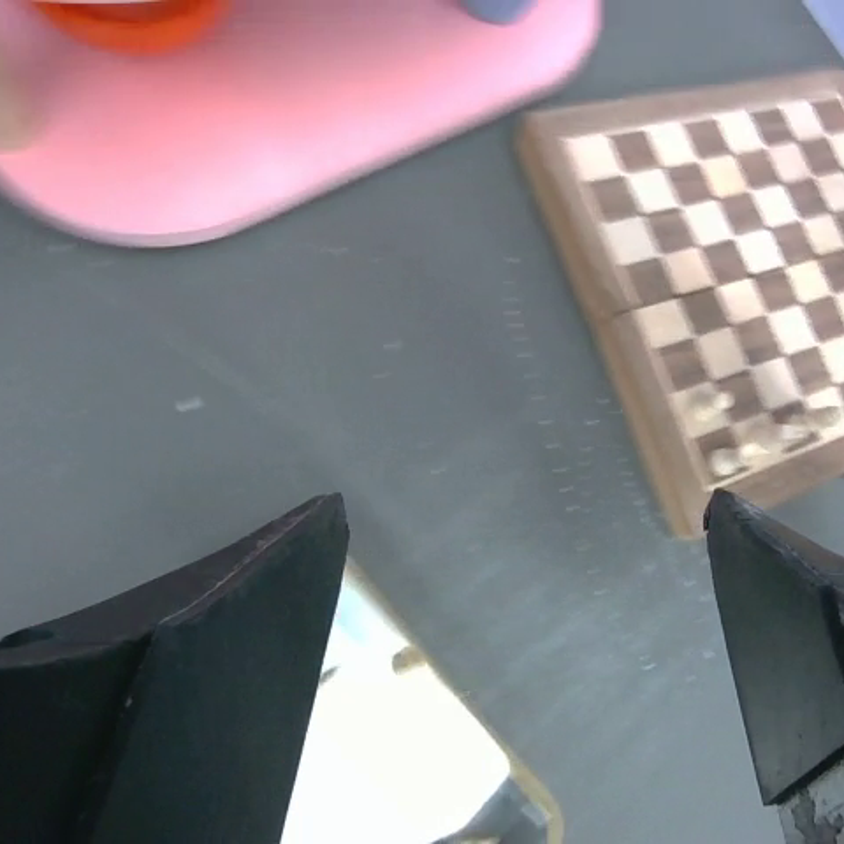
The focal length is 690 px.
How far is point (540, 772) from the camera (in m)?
0.371
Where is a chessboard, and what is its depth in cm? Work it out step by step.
Position in the image: (762, 285)
Edge pixels: (680, 92), (840, 473)
Size in the image = sqrt((840 - 680)^2 + (473 - 92)^2) = 413 px
Real size: about 28.6 cm
Distance = focal length * real size / size in the image = 690 * 28.6 / 413 = 47.8 cm
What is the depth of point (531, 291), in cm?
43.9
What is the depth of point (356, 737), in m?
0.345
